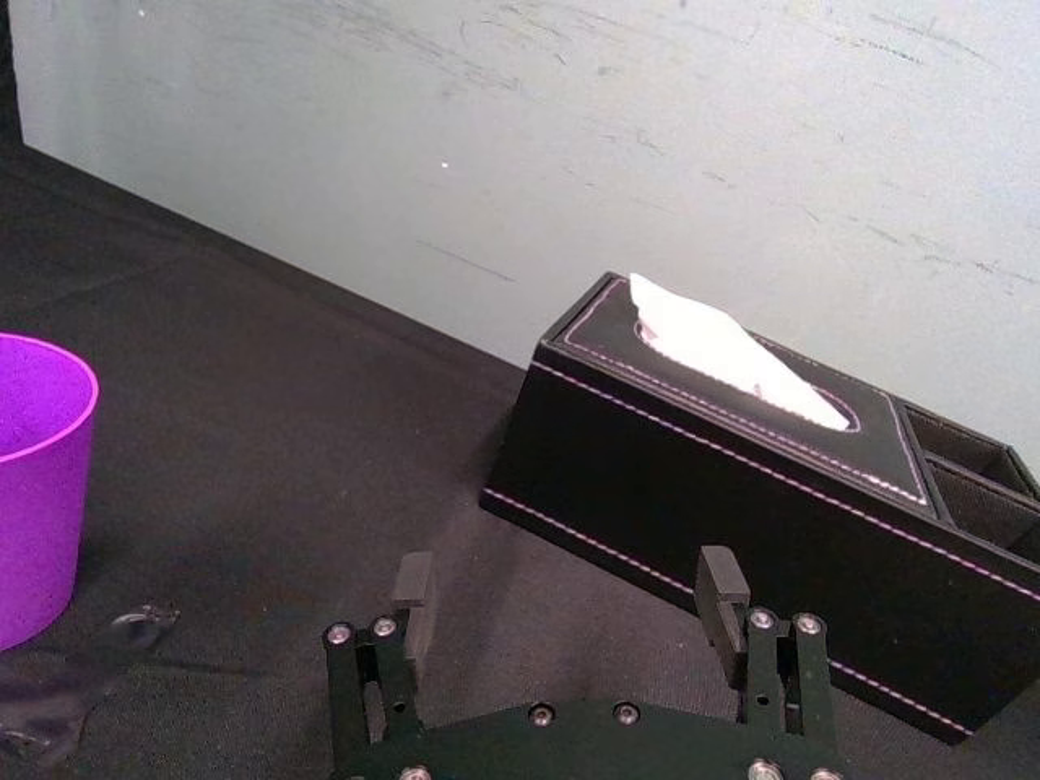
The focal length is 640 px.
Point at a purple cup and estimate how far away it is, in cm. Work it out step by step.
Pixel: (49, 389)
Edges: (49, 345), (49, 623)
Span in the image = 623 − 345 = 278 px
Actual span ≈ 8.8 cm
Distance from the camera = focal length × actual span / span in the image = 640 × 8.8 / 278 = 20.3 cm
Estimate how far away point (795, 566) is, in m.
0.269
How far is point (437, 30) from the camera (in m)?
0.622
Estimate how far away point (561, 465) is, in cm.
29.0
